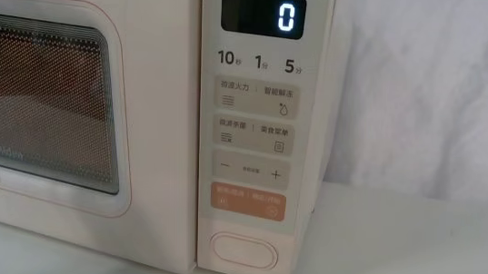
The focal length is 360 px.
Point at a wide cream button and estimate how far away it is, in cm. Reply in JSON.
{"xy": [244, 251], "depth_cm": 29.3}
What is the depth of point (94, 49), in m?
0.25
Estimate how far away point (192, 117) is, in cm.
25.6
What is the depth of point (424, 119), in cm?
56.4
